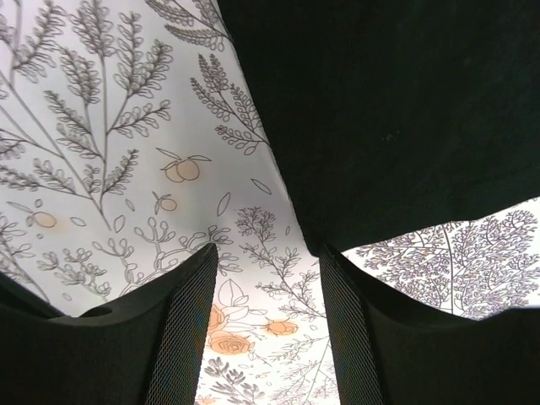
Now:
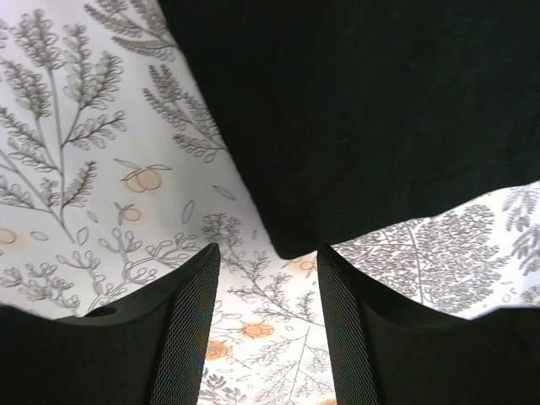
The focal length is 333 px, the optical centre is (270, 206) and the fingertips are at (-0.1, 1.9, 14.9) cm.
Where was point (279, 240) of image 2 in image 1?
[310, 238]
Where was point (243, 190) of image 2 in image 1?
[280, 184]
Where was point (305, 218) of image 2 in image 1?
[340, 216]
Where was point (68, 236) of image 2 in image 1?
[105, 223]
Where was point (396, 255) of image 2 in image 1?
[429, 258]
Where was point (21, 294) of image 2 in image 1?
[56, 278]
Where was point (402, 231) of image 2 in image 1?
[438, 234]
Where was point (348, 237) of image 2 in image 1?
[381, 238]
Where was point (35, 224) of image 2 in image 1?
[75, 210]
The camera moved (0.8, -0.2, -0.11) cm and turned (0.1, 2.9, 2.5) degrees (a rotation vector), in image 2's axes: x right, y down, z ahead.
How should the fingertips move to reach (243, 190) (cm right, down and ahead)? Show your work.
In image 1: (280, 184)
Lens distortion: small
With the camera's turn undone = (280, 184) rotated by (-0.1, -2.9, -2.5) degrees = (262, 185)
Shift in x = 262 - 243 = 19 px
Pixels from centre = 262 - 270 = -8 px
Depth = (focal length × move right - pixels from centre × move ahead) / shift = (333 × 0.8 - (-8) × (-0.11)) / 19 = (266.4 - 0.88) / 19 = 265.52 / 19 = 14.0 cm
Right of the camera = (x - centre x) × depth / focal length = (243 - 270) × 14.0 / 333 = -1.1 cm
Down from the camera = (y - centre y) × depth / focal length = (190 - 206) × 14.0 / 333 = -0.7 cm
Offset = (right, down, depth) - fingertips = (-1.1, -0.7, 14.0) - (-0.1, 1.9, 14.9) = (-1.0, -2.6, -0.9) cm
Would closing now pinch that exact spot? no
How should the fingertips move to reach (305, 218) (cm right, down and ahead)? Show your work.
In image 1: (340, 216)
Lens distortion: small
With the camera's turn undone = (340, 216) rotated by (-0.1, -2.9, -2.5) degrees = (323, 214)
Shift in x = 323 - 305 = 18 px
Pixels from centre = 323 - 270 = 53 px
Depth = (focal length × move right - pixels from centre × move ahead) / shift = (333 × 0.8 - 53 × (-0.11)) / 18 = (266.4 - (-5.83)) / 18 = 272.23 / 18 = 15.1 cm
Right of the camera = (x - centre x) × depth / focal length = (305 - 270) × 15.1 / 333 = 1.6 cm
Down from the camera = (y - centre y) × depth / focal length = (218 - 206) × 15.1 / 333 = 0.5 cm
Offset = (right, down, depth) - fingertips = (1.6, 0.5, 15.1) - (-0.1, 1.9, 14.9) = (1.7, -1.4, 0.2) cm
Would closing now pinch that exact spot? maybe
